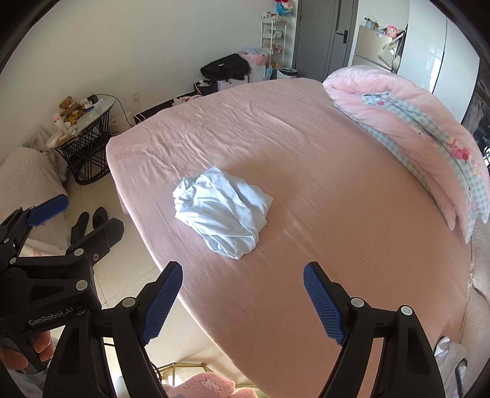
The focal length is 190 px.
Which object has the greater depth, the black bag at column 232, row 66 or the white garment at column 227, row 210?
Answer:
black bag
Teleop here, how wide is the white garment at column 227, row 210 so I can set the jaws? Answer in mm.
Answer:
207
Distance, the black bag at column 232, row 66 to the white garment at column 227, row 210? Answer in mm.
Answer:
1953
